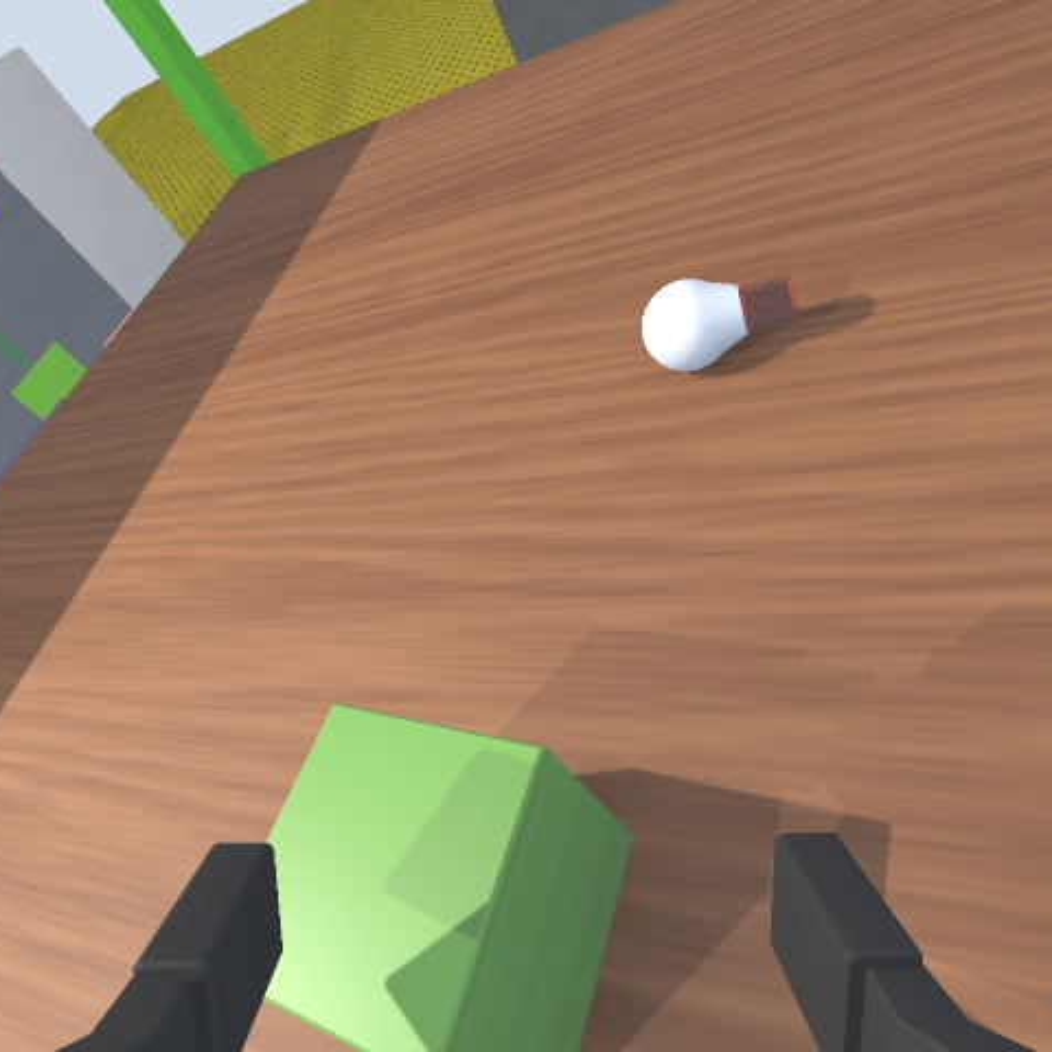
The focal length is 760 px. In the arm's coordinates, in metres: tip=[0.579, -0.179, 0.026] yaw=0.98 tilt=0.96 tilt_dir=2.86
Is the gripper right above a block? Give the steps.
Block: at (441, 890)
Spot straight below the gripper: (640, 967)
Offset right in the picture ~ -0.014 m
Offset up in the picture ~ 0.003 m
Picture right, in the arm's axes = (cos(yaw), sin(yaw)) = (cos(0.98), sin(0.98)) = (0.557, 0.830)
Picture up, in the arm's axes = (-sin(yaw), cos(yaw)) = (-0.830, 0.557)
Move = offset right * picture right + offset up * picture up = -0.014 * (0.557, 0.830) + 0.003 * (-0.830, 0.557) = (-0.010, -0.010) m
Goal = tip + move = (0.579, -0.179) + (-0.010, -0.010) = (0.569, -0.189) m
Distance to move = sqrt((-0.010)**2 + (-0.010)**2) = 0.014 m
Lined up (within 0.02 m)? 0.014 < 0.02, so yes
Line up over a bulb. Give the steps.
Bulb: at (709, 318)
Spot straight below the gripper: (640, 967)
Offset right in the picture ~ 0.038 m
Offset up in the picture ~ 0.130 m
Picture right, in the arm's axes = (cos(yaw), sin(yaw)) = (cos(0.98), sin(0.98)) = (0.557, 0.830)
Picture up, in the arm's axes = (-sin(yaw), cos(yaw)) = (-0.830, 0.557)
Move = offset right * picture right + offset up * picture up = 0.038 * (0.557, 0.830) + 0.130 * (-0.830, 0.557) = (-0.087, 0.104) m
Goal = tip + move = (0.579, -0.179) + (-0.087, 0.104) = (0.492, -0.075) m
Distance to move = sqrt((-0.087)**2 + 0.104**2) = 0.136 m
Lined up before the move (within 0.02 m)? 0.136 >= 0.02, so no
